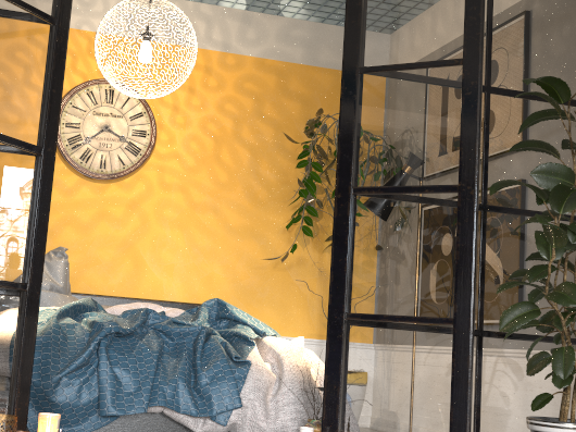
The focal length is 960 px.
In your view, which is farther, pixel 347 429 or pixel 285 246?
pixel 285 246

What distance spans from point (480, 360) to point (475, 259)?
2.18 feet

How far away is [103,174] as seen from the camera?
260 inches

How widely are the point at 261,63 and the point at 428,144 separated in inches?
125

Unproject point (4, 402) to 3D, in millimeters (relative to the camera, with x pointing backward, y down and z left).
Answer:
(-3674, 719, 1094)

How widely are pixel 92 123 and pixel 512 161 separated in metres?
3.16

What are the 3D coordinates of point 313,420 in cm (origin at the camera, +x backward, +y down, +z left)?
(-436, 91, -11)

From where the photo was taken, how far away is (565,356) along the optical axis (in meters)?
3.95

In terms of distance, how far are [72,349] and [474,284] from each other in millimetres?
1803

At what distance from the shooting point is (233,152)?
698cm

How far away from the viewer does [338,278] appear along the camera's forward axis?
4.26 meters

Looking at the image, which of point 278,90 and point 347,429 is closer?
point 347,429

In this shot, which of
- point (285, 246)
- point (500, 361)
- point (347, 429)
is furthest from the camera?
point (285, 246)

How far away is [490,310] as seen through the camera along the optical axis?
14.8ft

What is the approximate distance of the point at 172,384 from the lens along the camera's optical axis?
436cm

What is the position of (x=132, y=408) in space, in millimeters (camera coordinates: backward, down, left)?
(-4236, 849, 690)

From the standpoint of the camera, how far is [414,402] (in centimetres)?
404

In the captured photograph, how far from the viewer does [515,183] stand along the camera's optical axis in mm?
4085

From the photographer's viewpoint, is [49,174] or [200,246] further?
[200,246]

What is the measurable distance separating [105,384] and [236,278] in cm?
270

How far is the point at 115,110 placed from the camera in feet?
22.0

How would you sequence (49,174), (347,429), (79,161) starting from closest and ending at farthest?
(49,174), (347,429), (79,161)

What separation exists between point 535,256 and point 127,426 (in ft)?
6.52
